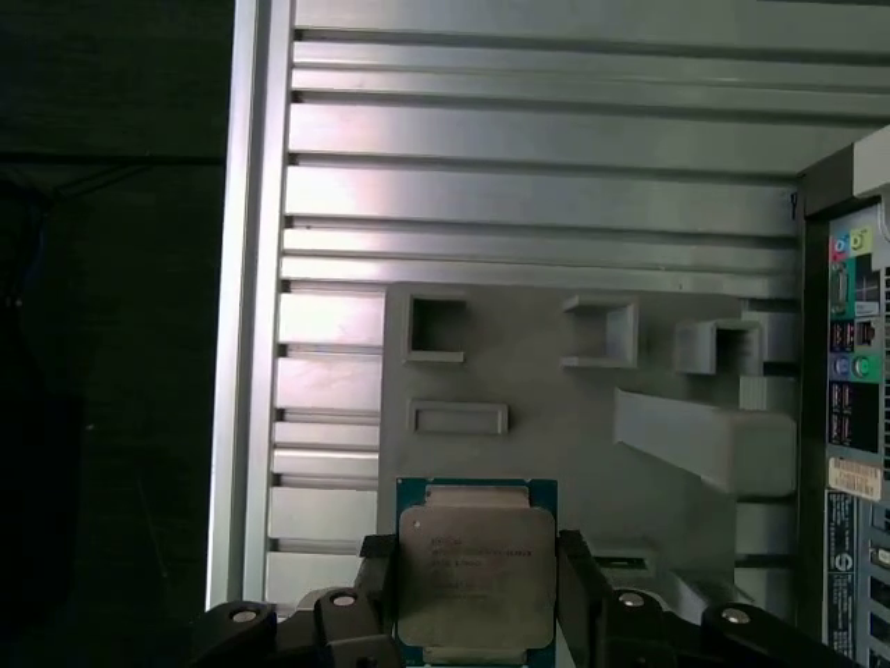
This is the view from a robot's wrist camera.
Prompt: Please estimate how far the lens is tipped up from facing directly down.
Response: about 2 degrees

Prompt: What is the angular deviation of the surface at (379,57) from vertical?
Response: about 90 degrees

